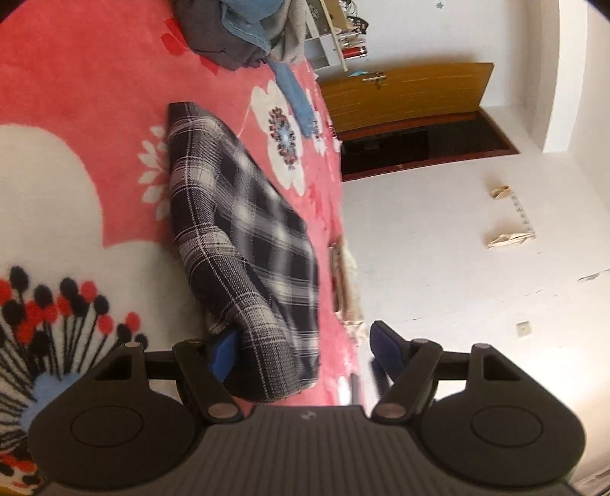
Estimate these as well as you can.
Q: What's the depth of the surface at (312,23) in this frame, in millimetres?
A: 1479mm
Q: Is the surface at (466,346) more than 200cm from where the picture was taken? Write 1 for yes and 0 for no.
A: 0
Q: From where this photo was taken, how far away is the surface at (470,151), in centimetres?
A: 211.0cm
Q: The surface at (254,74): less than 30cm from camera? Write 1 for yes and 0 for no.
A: 0
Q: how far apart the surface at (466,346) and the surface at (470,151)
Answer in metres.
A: 1.740m
